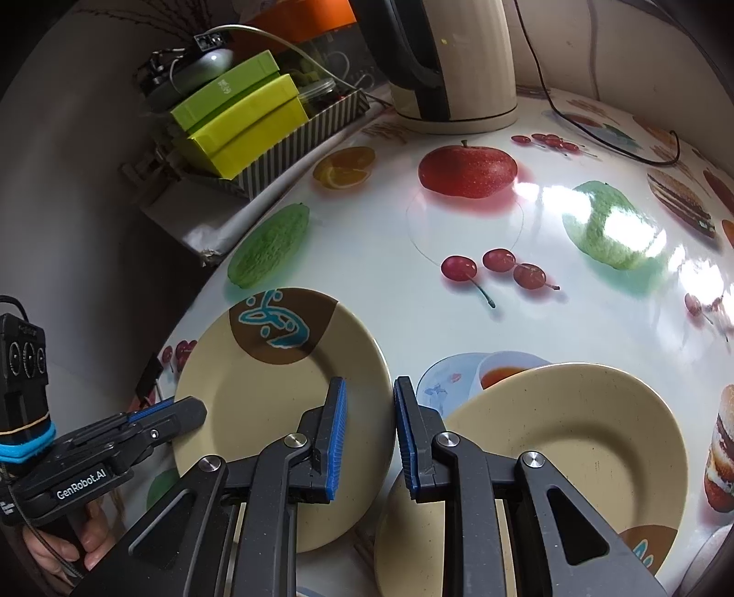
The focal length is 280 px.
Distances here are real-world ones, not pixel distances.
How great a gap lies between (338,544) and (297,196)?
0.270m

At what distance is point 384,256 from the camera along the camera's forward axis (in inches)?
6.99

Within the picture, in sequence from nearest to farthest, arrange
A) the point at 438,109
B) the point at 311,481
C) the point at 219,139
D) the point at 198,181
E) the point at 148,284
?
the point at 311,481, the point at 438,109, the point at 219,139, the point at 198,181, the point at 148,284

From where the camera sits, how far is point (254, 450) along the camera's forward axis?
0.439ft

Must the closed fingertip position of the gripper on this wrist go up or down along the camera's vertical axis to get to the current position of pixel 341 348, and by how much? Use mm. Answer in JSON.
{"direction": "up", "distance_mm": 19}

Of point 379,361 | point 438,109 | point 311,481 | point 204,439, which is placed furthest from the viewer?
point 438,109

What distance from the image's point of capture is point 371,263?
17.8 centimetres

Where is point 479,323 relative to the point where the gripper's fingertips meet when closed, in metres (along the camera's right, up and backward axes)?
(0.057, 0.031, -0.008)

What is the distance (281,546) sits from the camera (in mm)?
41

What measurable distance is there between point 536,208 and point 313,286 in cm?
16.3

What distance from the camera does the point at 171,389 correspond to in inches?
7.42

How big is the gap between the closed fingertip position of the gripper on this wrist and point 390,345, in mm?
29

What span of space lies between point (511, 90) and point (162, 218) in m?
0.604

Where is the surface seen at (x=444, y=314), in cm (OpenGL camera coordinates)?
(4.1, -0.1, -14.6)

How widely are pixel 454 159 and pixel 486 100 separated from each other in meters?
0.080

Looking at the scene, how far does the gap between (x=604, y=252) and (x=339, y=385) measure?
0.174 metres

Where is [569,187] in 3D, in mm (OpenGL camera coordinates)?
(154, 95, -158)

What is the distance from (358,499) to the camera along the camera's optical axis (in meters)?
0.097

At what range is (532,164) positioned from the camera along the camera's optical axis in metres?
0.180

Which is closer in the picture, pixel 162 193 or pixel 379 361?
pixel 379 361

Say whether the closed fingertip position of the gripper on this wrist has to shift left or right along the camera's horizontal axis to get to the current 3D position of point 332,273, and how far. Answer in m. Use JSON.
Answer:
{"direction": "left", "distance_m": 0.024}

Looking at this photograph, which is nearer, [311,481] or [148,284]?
[311,481]

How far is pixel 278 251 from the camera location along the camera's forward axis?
21.5 centimetres

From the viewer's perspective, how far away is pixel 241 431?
0.141 m

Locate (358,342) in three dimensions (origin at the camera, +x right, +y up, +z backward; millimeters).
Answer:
(-4, -14, -130)

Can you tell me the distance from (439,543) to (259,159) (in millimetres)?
353

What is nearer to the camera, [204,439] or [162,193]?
[204,439]
